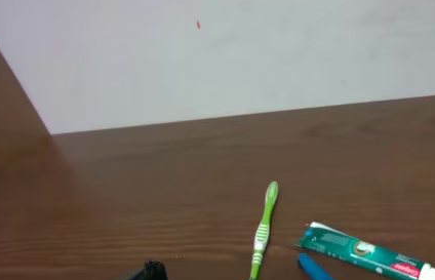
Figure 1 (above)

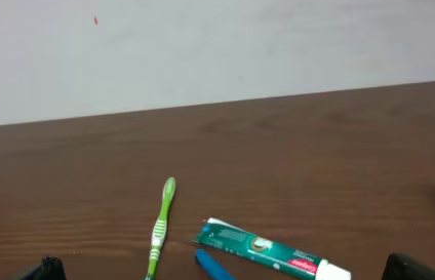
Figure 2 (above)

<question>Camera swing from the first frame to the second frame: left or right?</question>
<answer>right</answer>
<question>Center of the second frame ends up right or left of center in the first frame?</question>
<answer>right</answer>
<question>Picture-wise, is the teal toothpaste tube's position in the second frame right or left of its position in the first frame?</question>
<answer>left</answer>
